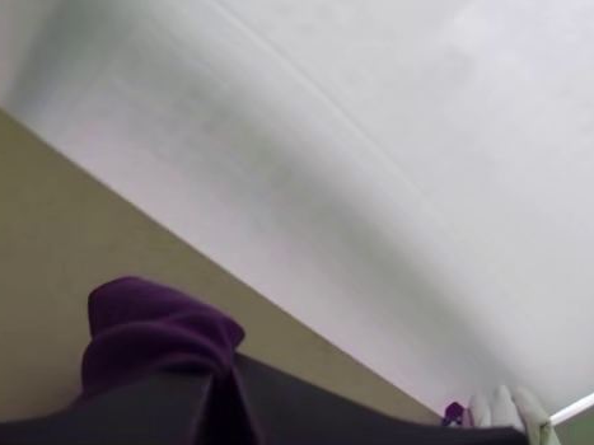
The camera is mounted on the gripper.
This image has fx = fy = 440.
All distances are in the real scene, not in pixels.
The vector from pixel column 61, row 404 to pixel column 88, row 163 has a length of 33 centimetres.
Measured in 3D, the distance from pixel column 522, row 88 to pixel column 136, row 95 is 44 centimetres.
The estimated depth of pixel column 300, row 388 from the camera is 7 centimetres.
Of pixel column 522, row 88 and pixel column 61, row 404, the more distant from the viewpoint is pixel column 522, row 88.
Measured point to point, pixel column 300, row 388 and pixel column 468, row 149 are 49 centimetres apart.
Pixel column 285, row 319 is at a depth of 52 centimetres.
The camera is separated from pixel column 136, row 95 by 45 centimetres.
